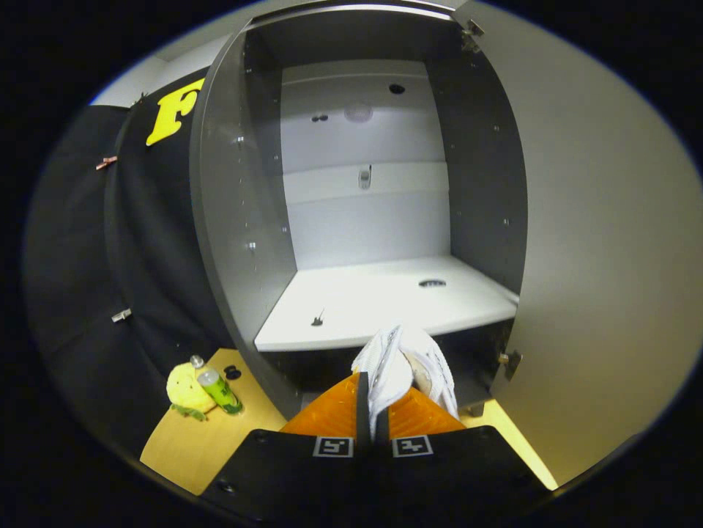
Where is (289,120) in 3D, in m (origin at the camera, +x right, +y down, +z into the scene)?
(-0.143, -0.360, 0.425)

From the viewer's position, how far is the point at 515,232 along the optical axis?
0.866 feet

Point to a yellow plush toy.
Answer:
(186, 390)

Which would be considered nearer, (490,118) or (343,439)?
(343,439)

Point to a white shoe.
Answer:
(404, 367)

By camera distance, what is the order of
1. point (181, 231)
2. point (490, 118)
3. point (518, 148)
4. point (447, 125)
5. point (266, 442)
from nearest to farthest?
1. point (266, 442)
2. point (518, 148)
3. point (490, 118)
4. point (447, 125)
5. point (181, 231)

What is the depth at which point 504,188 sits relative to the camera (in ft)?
0.879

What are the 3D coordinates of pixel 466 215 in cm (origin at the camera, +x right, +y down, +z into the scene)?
(21.2, -10.6, 40.5)

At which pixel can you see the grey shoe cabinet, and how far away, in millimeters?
[228, 220], 241 millimeters

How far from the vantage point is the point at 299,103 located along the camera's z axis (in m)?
0.411

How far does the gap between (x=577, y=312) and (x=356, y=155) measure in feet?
1.578

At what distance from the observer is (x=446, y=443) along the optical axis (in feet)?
0.177

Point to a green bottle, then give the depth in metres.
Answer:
[218, 389], 0.386 metres

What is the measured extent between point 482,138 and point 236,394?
844 millimetres

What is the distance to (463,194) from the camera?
401mm

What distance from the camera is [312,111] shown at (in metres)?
0.420

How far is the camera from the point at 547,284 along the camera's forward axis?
19.5 centimetres

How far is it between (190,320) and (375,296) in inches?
29.47

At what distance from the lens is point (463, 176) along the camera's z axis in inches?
15.18

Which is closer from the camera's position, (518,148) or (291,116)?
(518,148)

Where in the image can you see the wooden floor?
[206, 440]

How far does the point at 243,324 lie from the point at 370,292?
0.192 metres
